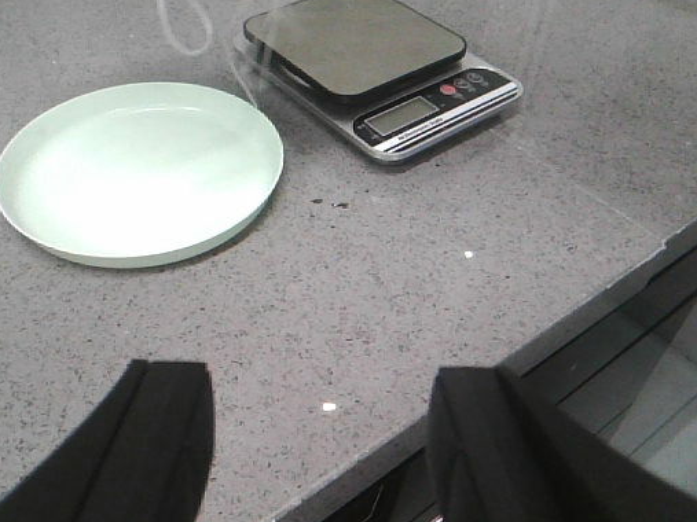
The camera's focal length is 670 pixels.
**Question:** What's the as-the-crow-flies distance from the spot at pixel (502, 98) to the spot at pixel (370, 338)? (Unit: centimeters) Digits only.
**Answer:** 23.5

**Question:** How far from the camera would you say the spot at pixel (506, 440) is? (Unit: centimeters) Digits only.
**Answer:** 9.5

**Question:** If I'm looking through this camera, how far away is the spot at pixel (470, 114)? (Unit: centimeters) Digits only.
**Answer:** 48.8

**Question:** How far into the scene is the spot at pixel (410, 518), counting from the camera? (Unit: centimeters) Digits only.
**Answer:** 48.9

